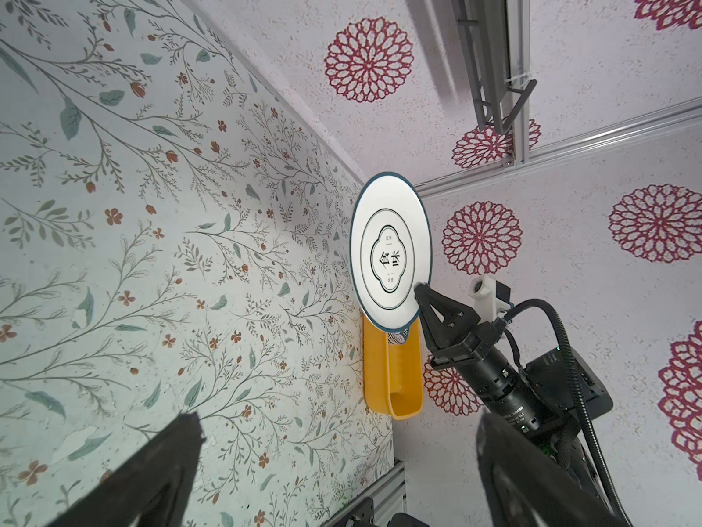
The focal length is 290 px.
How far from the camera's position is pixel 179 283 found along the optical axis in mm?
341

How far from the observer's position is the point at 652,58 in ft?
1.89

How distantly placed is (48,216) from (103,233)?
0.04 m

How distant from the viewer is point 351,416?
627mm

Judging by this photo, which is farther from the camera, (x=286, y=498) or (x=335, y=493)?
(x=335, y=493)

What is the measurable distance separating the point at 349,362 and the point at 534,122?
0.69 meters

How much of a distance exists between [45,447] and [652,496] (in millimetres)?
956

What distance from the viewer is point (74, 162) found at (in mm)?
267

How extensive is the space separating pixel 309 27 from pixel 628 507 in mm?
1045

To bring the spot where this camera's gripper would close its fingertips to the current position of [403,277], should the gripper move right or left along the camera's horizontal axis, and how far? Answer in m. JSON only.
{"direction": "right", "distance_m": 0.073}

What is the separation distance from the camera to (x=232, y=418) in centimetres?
37.7

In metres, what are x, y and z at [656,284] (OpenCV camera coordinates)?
(0.658, 0.043, 0.666)

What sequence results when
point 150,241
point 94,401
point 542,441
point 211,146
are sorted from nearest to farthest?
point 94,401 → point 150,241 → point 542,441 → point 211,146

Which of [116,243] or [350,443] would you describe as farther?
[350,443]

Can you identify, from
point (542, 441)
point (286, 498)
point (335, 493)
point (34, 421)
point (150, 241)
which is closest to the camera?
point (34, 421)

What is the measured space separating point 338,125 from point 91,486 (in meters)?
0.71

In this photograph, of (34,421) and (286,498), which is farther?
(286,498)

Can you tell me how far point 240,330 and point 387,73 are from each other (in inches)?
20.93

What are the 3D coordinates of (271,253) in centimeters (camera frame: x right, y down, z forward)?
(-13.5, -1.6, 48.7)

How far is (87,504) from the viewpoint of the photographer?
0.191 feet

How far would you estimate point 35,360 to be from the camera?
22.6 centimetres

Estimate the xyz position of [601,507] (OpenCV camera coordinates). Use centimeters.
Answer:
(4.9, 4.5, 6.0)

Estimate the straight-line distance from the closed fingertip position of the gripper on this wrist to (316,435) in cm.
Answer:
48.8

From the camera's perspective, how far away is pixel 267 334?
45.3 centimetres

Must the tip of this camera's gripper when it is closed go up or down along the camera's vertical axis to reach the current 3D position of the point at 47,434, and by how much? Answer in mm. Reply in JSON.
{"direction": "down", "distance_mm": 80}

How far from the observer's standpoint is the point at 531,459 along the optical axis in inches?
2.84

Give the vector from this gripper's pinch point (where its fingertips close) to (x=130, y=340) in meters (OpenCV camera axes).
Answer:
(-0.219, 0.022, 0.193)
